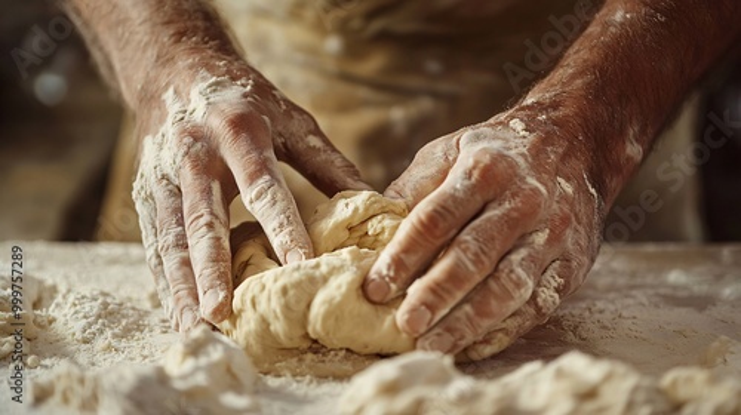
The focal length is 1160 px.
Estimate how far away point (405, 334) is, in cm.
74.0
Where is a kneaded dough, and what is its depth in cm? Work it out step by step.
Position in the image: (317, 292)
Edge pixels: (258, 369), (390, 200)
Size in pixels = √((390 - 258)² + (369 - 200)²) = 214 px
Actual size ≈ 14.0 cm
Depth = focal length · actual size / size in pixels = 1160 · 14.0 / 214 = 75.9 cm
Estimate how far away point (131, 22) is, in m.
0.997
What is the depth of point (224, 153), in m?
0.824
